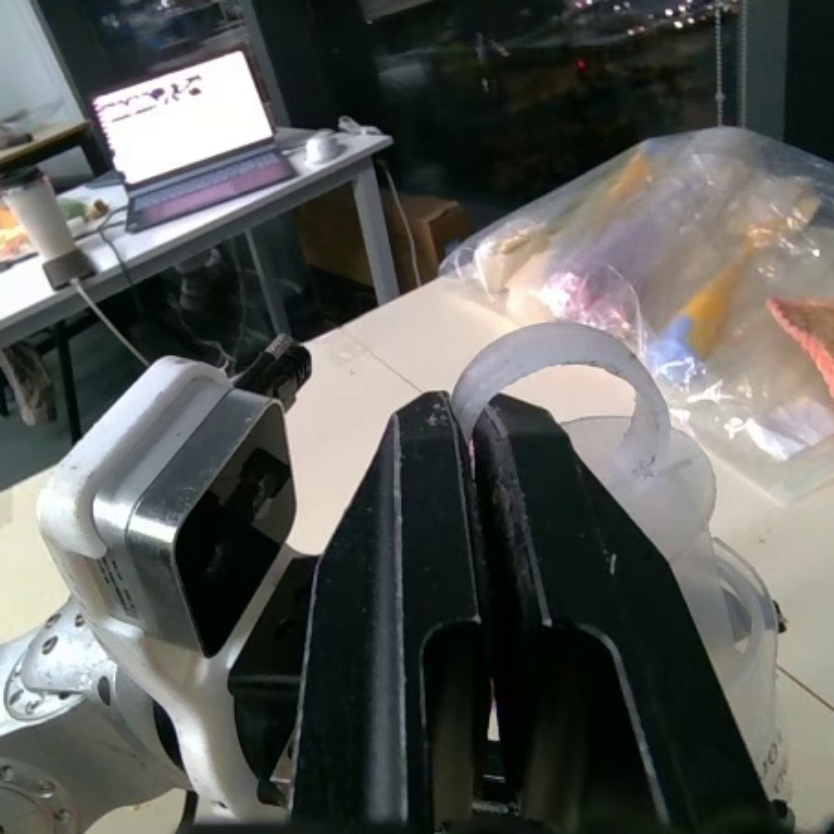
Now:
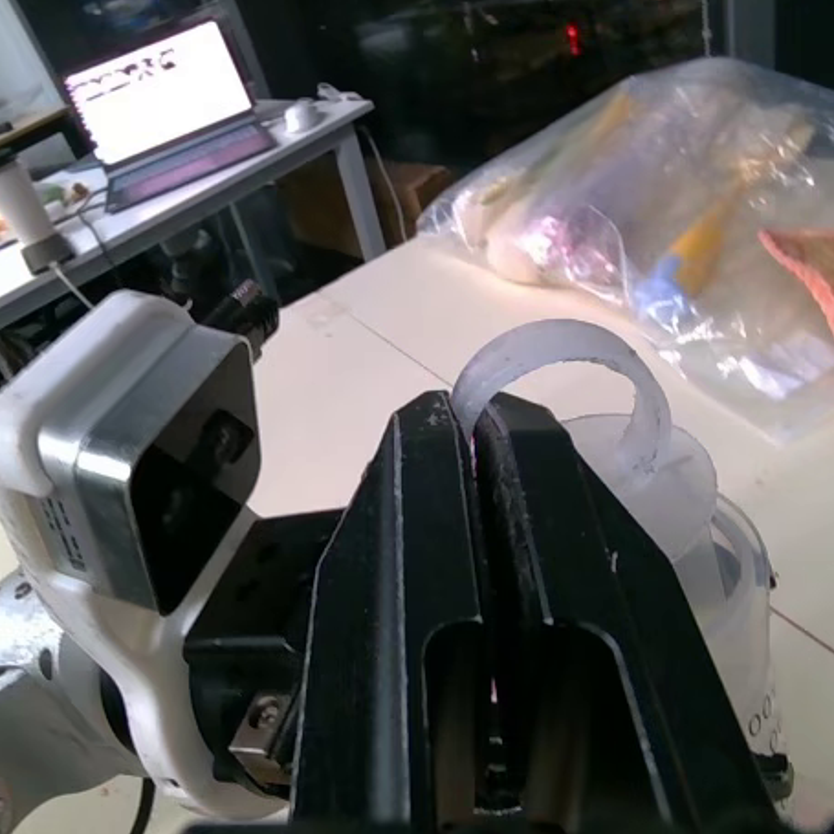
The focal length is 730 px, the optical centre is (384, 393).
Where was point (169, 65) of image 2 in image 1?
[195, 91]
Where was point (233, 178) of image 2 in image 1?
[253, 205]
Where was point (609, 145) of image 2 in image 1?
[626, 205]
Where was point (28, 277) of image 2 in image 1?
[48, 293]
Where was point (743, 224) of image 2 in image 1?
[751, 290]
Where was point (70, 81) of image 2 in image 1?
[98, 102]
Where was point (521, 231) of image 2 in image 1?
[541, 284]
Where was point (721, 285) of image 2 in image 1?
[729, 347]
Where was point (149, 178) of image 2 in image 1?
[169, 200]
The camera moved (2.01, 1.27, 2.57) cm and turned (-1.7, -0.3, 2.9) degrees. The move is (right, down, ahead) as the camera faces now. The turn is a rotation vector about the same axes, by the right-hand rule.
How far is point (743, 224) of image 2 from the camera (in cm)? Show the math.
Same point in image 1: (751, 290)
Lens distortion: small
Without the rotation = (751, 290) rotated by (1.7, 0.3, -2.9) degrees = (751, 249)
Parallax in y = 249 − 224 = 25 px
Pixels from centre = 249 − 393 = -144 px
Depth = (focal length × move down − pixels from centre × move ahead) / parallax = (730 × 1.27 − (-144) × 2.57) / 25 = (927.1 − (-370.08)) / 25 = 1297.18 / 25 = 51.9 cm
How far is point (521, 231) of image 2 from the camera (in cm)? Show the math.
Same point in image 1: (541, 284)
Lens distortion: small
Without the rotation = (541, 284) rotated by (1.7, 0.3, -2.9) degrees = (540, 254)
Parallax in y = 254 − 231 = 23 px
Pixels from centre = 254 − 393 = -139 px
Depth = (focal length × move down − pixels from centre × move ahead) / parallax = (730 × 1.27 − (-139) × 2.57) / 23 = (927.1 − (-357.23)) / 23 = 1284.33 / 23 = 55.8 cm
